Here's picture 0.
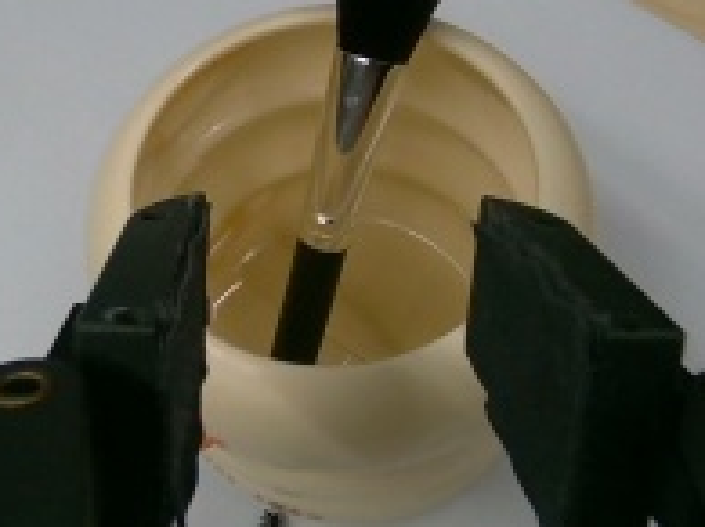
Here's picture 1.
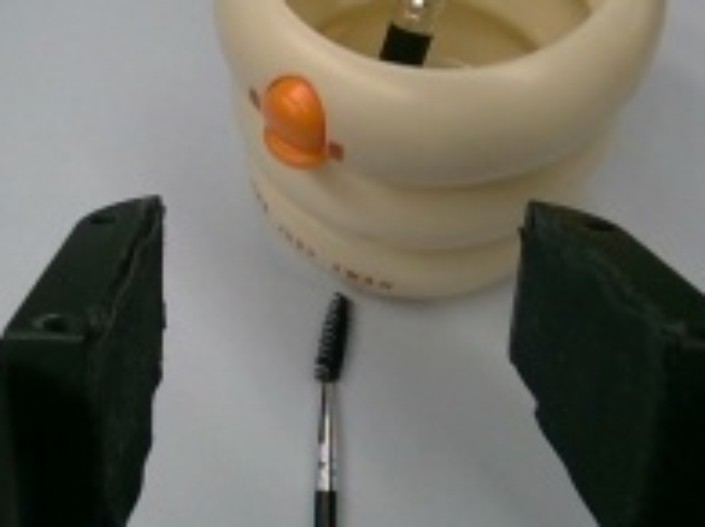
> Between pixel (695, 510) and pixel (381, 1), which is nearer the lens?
Pixel (695, 510) sits closer.
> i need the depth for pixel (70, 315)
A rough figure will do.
7 cm.
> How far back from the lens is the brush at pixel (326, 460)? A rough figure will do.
Maybe 22 cm.
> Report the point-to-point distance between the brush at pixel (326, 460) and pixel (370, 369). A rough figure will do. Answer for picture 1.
I get 3 cm.
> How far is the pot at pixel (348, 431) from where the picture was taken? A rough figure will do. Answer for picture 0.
I'd estimate 14 cm.
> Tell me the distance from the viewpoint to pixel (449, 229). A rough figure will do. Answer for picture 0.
About 23 cm from the camera.
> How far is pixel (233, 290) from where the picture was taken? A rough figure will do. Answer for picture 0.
Roughly 23 cm.
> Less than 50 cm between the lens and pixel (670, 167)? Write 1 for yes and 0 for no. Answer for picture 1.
1
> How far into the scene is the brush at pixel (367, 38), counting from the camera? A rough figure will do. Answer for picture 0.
Looks like 15 cm.
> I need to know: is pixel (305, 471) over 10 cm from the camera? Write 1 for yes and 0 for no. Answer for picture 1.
1
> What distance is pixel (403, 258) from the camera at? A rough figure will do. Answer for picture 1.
Roughly 21 cm.
